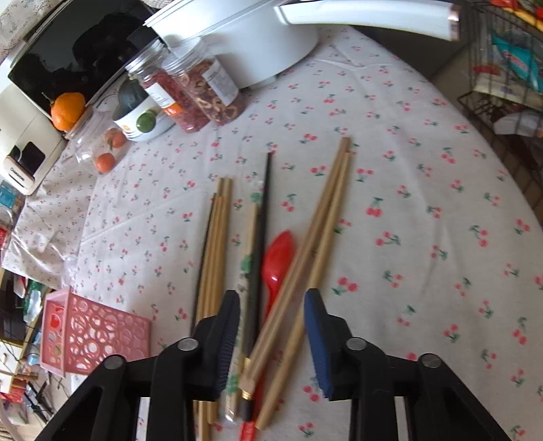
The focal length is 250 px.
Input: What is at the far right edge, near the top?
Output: A wire rack holding assorted items.
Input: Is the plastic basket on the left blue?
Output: No, it's pink.
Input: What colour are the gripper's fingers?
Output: The gripper's fingers are black.
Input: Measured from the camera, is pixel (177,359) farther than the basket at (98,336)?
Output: No.
